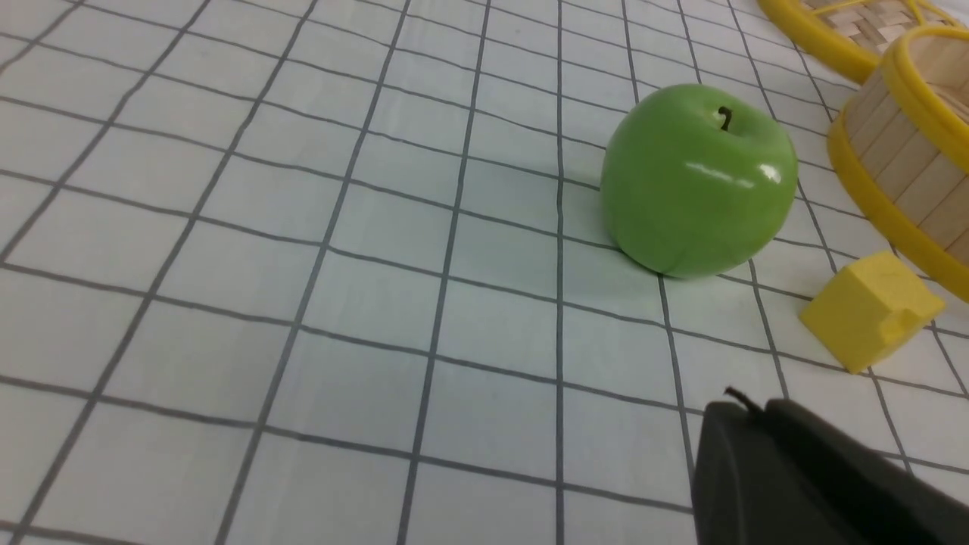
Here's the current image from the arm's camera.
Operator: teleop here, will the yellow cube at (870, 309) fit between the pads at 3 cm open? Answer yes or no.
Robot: No
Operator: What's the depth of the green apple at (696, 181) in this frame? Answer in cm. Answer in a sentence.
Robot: The green apple at (696, 181) is at a depth of 26.3 cm.
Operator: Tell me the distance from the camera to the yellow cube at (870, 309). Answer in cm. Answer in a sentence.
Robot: Along the camera's viewing axis, the yellow cube at (870, 309) is 28.6 cm out.
